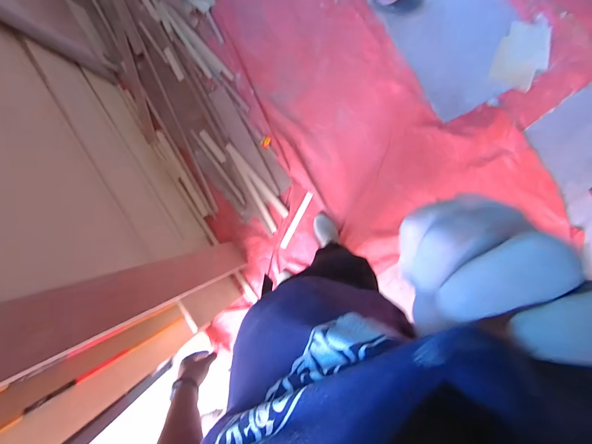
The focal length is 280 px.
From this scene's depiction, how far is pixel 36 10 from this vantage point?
1278 millimetres

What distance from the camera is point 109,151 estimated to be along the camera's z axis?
1.263 m

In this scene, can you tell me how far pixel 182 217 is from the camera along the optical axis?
4.661ft

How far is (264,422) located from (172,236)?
1.226m

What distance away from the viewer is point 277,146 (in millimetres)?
1575

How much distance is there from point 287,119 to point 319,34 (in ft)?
1.896

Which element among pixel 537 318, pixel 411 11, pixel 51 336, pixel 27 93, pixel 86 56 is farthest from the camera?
pixel 411 11

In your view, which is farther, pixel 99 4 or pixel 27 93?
pixel 99 4

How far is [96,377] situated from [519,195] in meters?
2.061

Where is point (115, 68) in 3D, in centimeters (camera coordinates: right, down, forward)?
(-104.2, -88.7, 161.3)

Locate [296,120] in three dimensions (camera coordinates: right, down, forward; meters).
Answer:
(0.001, -0.585, 1.607)

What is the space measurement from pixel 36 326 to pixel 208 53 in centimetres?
158.3

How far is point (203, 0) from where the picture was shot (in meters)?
1.639

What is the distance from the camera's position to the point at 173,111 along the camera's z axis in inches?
62.96

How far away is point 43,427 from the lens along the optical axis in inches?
24.81

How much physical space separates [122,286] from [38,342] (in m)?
0.219

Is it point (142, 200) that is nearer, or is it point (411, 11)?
point (142, 200)

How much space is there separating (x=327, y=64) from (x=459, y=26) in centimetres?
72.5

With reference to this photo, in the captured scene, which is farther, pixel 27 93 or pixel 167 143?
pixel 167 143

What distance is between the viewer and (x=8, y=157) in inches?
33.07

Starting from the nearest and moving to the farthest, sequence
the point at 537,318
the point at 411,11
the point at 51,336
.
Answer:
the point at 537,318 → the point at 51,336 → the point at 411,11

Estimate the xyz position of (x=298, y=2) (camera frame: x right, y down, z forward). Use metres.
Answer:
(0.018, -1.315, 1.679)

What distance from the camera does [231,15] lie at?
1644mm
